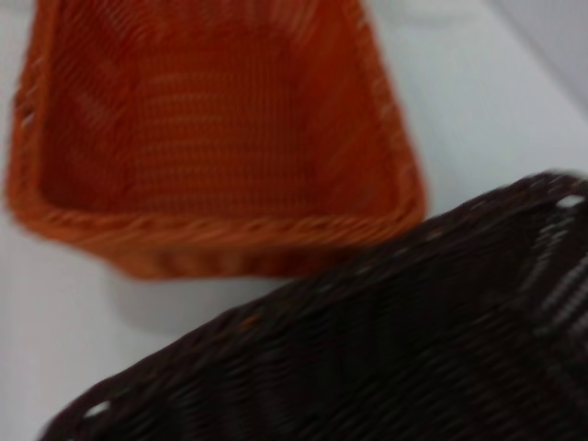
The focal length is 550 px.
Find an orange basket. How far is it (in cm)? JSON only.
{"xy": [212, 138], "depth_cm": 39.5}
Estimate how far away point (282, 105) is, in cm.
42.4
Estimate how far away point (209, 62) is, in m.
0.438
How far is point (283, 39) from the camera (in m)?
0.458
